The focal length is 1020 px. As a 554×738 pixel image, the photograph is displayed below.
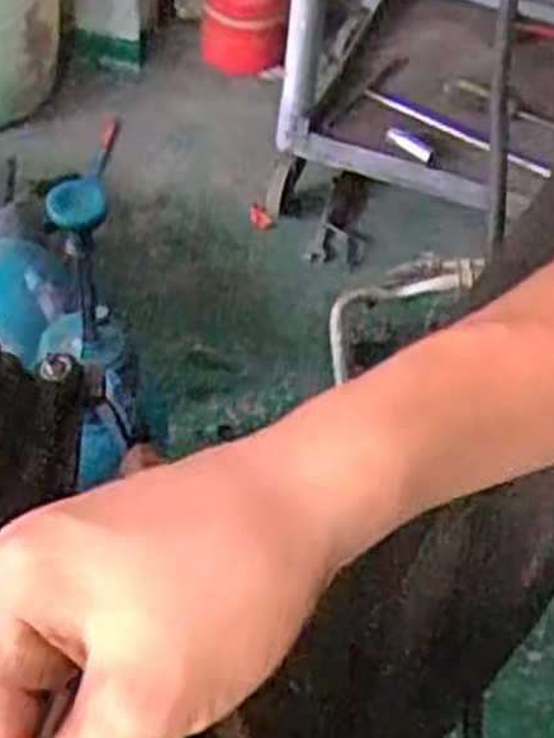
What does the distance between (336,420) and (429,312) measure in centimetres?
98.4

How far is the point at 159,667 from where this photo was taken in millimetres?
221

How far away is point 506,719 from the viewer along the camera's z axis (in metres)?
0.941

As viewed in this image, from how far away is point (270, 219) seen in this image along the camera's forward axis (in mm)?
1356

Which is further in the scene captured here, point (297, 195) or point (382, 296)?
point (297, 195)

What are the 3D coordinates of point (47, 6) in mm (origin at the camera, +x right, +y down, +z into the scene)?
(-295, -466, 1296)

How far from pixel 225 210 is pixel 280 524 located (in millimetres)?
1119

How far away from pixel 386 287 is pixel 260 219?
0.804 feet

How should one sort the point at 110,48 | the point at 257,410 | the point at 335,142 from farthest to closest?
the point at 110,48
the point at 335,142
the point at 257,410

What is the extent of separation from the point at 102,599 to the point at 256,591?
0.113 ft

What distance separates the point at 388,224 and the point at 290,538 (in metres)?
1.167

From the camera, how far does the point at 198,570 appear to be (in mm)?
228

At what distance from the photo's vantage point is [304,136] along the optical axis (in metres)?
1.305

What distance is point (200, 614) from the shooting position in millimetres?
224

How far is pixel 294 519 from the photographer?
23.6cm

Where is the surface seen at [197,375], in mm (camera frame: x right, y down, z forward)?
(-92, 7, 1169)

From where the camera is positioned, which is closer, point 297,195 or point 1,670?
point 1,670

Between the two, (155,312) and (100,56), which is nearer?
(155,312)

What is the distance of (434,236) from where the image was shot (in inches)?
53.54

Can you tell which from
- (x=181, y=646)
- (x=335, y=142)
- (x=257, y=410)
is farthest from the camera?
(x=335, y=142)

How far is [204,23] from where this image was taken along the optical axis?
1.514m

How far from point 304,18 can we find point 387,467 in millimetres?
1005

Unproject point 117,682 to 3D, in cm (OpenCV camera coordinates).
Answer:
(-3.5, 6.8, 22.0)
